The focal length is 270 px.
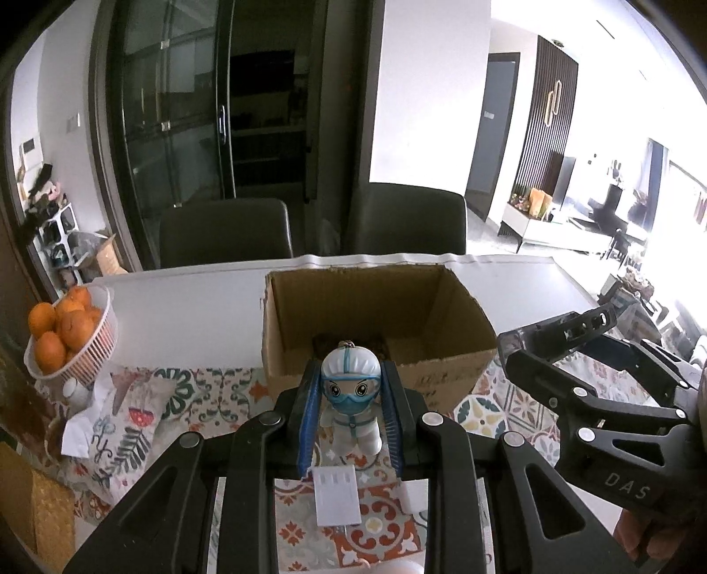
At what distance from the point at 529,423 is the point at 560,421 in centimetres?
34.1

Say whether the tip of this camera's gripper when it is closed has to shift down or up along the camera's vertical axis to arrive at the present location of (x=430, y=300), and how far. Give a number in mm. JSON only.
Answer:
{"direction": "up", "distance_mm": 35}

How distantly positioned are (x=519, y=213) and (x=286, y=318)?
8.680 feet

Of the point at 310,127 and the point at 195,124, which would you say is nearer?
the point at 195,124

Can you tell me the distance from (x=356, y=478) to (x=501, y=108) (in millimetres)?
3521

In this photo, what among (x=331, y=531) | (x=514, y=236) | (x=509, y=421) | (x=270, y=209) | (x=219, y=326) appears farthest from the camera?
(x=514, y=236)

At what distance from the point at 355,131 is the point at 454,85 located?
1.984 feet

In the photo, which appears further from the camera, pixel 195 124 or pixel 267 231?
pixel 195 124

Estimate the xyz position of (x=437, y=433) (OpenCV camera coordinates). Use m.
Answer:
(0.025, 0.038, 0.068)

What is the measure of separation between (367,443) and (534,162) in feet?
10.053

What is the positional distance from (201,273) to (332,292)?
389 millimetres

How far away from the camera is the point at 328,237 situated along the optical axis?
5.647 feet

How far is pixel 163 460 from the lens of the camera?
0.168 ft

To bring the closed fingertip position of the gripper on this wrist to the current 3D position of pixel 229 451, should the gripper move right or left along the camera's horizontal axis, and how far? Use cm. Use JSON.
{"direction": "left", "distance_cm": 3.5}

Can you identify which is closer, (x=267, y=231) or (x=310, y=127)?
(x=267, y=231)

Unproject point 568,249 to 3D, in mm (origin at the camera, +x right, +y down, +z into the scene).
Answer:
(2606, -606, 2430)

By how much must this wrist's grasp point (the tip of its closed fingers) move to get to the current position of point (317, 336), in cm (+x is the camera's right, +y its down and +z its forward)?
(-4.9, 1.8, 26.2)

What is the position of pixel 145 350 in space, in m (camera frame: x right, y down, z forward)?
(-0.369, 0.090, 0.380)

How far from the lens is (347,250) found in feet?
2.751

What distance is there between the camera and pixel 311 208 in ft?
5.312

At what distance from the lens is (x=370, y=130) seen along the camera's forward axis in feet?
3.729

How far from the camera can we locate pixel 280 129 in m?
2.376

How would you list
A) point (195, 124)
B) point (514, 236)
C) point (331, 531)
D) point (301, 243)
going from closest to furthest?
point (331, 531) → point (195, 124) → point (301, 243) → point (514, 236)

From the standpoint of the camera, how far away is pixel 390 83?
0.981 m

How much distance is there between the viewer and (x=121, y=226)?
1183mm

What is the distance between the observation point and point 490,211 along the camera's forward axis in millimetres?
2713

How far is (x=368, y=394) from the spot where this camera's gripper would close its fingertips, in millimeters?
27
